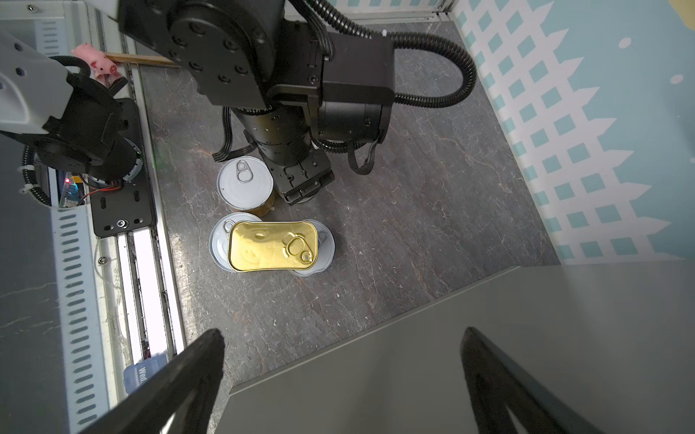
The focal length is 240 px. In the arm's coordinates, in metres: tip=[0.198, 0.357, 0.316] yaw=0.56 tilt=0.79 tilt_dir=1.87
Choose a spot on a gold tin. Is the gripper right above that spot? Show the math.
Gold tin: at (281, 245)
Going straight down, the gripper lands at: (289, 301)
Gap right in the picture ≈ -0.021 m
Gap up in the picture ≈ 0.065 m
Picture right, in the arm's axes = (cos(yaw), sin(yaw)) = (cos(0.56), sin(0.56)) = (0.847, 0.531)
Picture up, in the arm's axes = (-sin(yaw), cos(yaw)) = (-0.531, 0.847)
Move = gap right · picture right + gap up · picture up = -0.021 · (0.847, 0.531) + 0.065 · (-0.531, 0.847) = (-0.052, 0.044) m
Target = tip + move = (0.198, 0.357) + (-0.052, 0.044) = (0.146, 0.401) m
Length of the move = √((-0.052)² + 0.044²) = 0.068 m
Lined up (within 0.02 m)? 0.068 ≥ 0.02, so no
